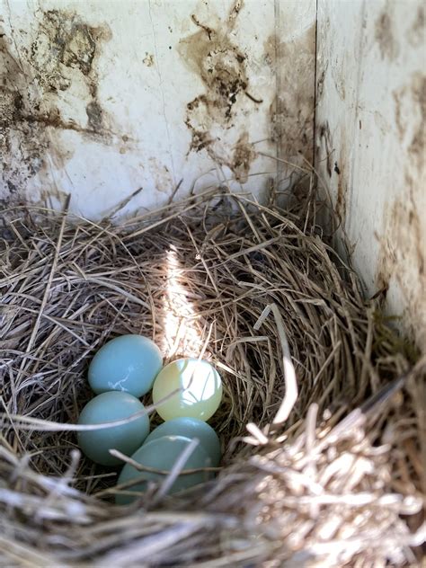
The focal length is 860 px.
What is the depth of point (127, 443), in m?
0.192
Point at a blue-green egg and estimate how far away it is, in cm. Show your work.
Pixel: (164, 463)
Opposite edges: (118, 481), (206, 453)
Span in the image = sqrt((206 - 118)^2 + (481 - 453)^2) = 92 px
Physical span: about 1.9 cm
Depth = focal length * physical span / span in the image = 860 * 1.9 / 92 = 17.8 cm
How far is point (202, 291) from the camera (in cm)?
21.6
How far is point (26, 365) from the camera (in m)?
0.204
